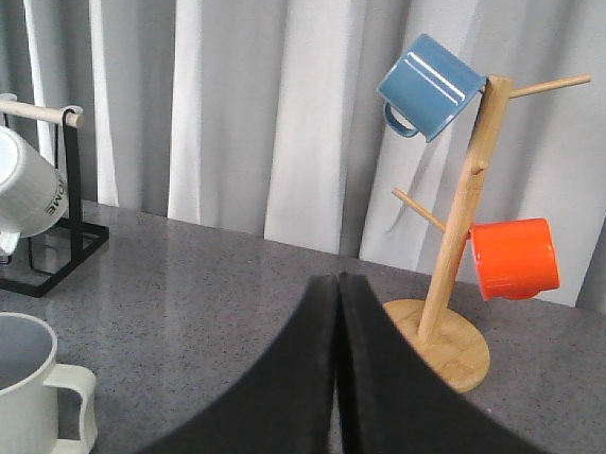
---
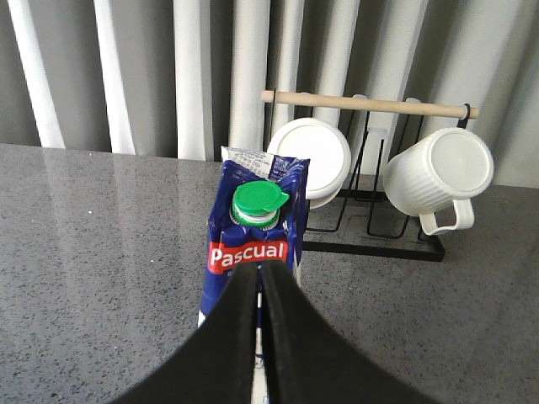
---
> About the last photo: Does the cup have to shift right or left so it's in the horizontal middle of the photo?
left
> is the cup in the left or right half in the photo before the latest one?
right
